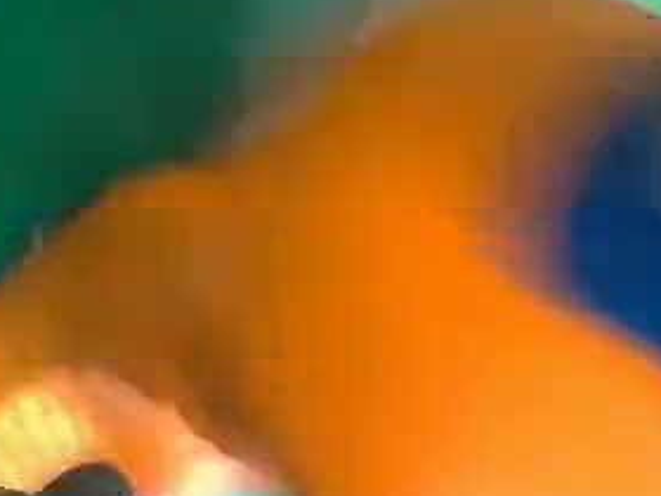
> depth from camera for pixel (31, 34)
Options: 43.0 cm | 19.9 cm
19.9 cm
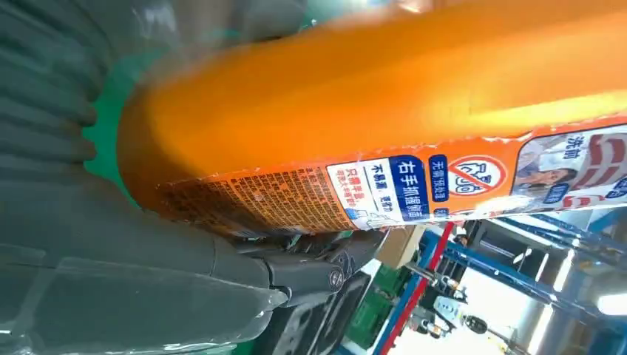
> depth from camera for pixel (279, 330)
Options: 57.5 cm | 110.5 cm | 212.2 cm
57.5 cm
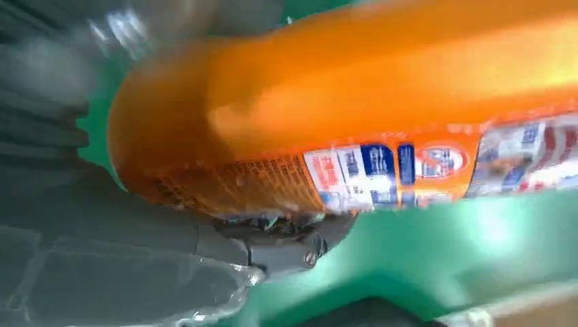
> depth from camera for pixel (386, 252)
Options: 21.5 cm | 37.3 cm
37.3 cm
